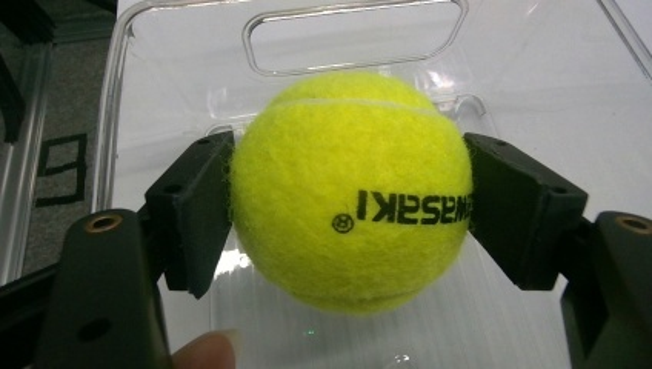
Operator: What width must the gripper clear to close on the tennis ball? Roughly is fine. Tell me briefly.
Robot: About 67 mm.
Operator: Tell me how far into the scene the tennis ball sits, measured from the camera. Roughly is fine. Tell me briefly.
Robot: That's 77 mm.
